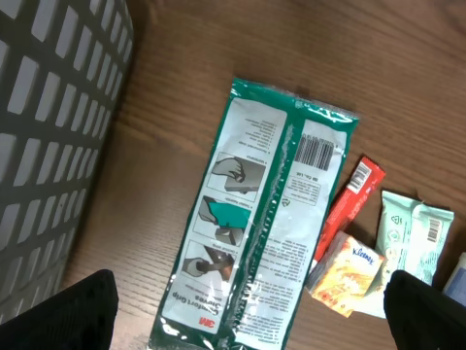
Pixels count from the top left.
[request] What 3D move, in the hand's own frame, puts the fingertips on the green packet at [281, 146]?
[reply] right by 3.2cm, then down by 4.4cm, then forward by 23.5cm
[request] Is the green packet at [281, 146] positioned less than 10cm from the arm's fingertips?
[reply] no
